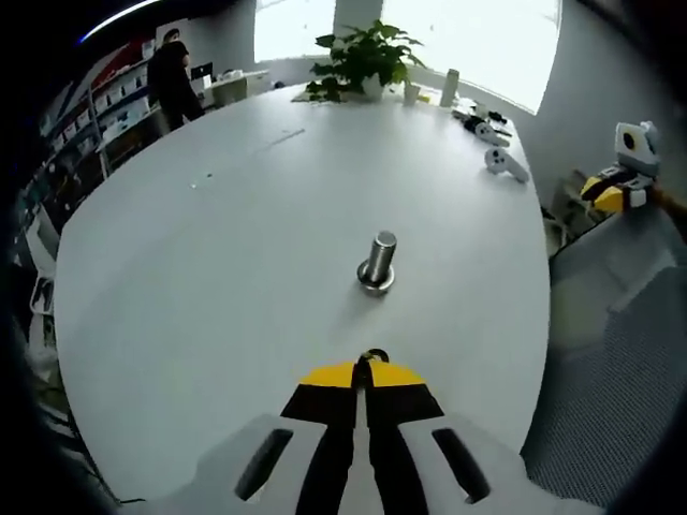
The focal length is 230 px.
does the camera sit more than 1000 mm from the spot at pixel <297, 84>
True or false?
true

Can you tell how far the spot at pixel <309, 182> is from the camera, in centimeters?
33.5 cm

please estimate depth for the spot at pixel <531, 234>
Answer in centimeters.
31.9 cm

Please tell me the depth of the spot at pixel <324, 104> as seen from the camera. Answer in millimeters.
652 mm

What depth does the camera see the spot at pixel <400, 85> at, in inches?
39.0 in

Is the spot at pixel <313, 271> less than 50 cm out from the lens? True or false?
true

